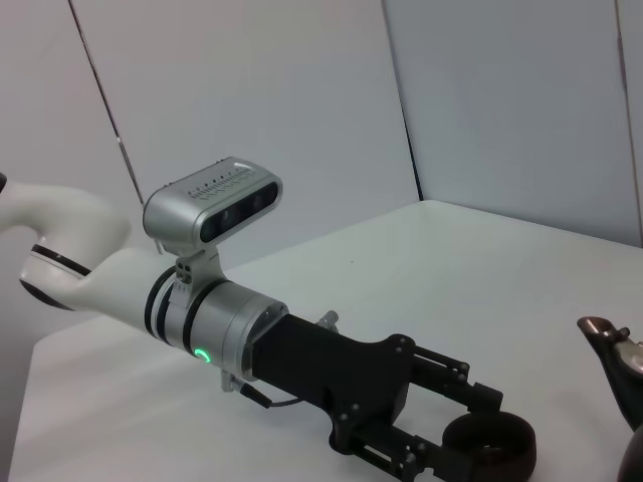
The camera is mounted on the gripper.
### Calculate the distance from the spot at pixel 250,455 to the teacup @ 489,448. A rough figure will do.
0.17 m

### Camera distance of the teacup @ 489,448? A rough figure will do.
0.37 m

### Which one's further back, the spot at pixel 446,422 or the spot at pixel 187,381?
The spot at pixel 187,381

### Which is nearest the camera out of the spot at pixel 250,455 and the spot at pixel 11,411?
The spot at pixel 250,455

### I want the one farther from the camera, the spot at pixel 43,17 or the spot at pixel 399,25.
The spot at pixel 399,25

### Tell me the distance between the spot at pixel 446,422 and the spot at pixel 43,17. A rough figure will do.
0.63 m

